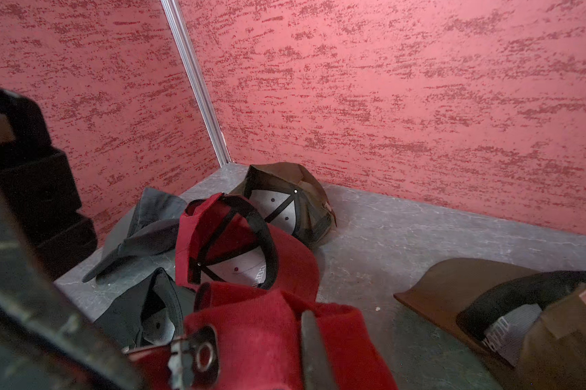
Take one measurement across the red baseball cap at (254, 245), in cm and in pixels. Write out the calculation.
Real size ≈ 22.9 cm
Edges: (177, 238), (310, 251)
Size in pixels = √((310 − 177)² + (251 − 238)²) = 134 px
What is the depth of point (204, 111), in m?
0.816
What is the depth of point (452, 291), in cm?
34.7
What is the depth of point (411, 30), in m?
0.391
